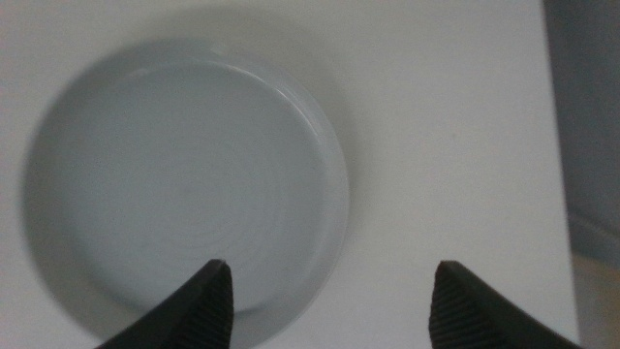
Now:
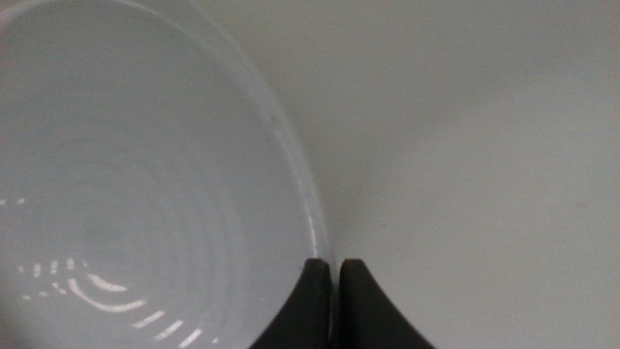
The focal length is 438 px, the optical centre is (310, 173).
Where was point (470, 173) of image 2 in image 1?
[395, 119]
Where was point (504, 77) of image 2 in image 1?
[409, 59]
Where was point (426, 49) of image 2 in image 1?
[363, 44]
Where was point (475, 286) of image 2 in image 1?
[403, 193]
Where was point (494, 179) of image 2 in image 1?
[409, 123]
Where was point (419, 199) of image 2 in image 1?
[365, 139]
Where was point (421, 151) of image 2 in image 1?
[364, 108]
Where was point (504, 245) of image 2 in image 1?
[419, 165]
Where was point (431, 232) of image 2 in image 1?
[374, 160]
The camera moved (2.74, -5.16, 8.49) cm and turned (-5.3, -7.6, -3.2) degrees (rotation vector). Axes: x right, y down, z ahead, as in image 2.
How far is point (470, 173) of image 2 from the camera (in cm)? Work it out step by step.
Same point in image 1: (395, 119)
Lens distortion: small
Corrected for the turn = (395, 119) rotated by (5.3, 7.6, 3.2) degrees = (463, 81)
Disparity in y = 81 - 173 = -92 px
Pixels from centre = 81 - 173 = -92 px
Depth = (focal length * move down - pixels from centre * move ahead) / disparity = (438 * (-5.16) - (-92) * 8.49) / (-92) = (-2260.08 - (-781.08)) / (-92) = -1479 / (-92) = 16.1 cm
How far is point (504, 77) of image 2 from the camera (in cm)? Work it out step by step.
Same point in image 1: (409, 59)
Lens distortion: small
Corrected for the turn = (409, 59) rotated by (5.3, 7.6, 3.2) degrees = (484, 17)
Disparity in y = 17 - 77 = -60 px
Pixels from centre = 17 - 173 = -156 px
Depth = (focal length * move down - pixels from centre * move ahead) / disparity = (438 * (-5.16) - (-156) * 8.49) / (-60) = (-2260.08 - (-1324.44)) / (-60) = -935.64 / (-60) = 15.6 cm
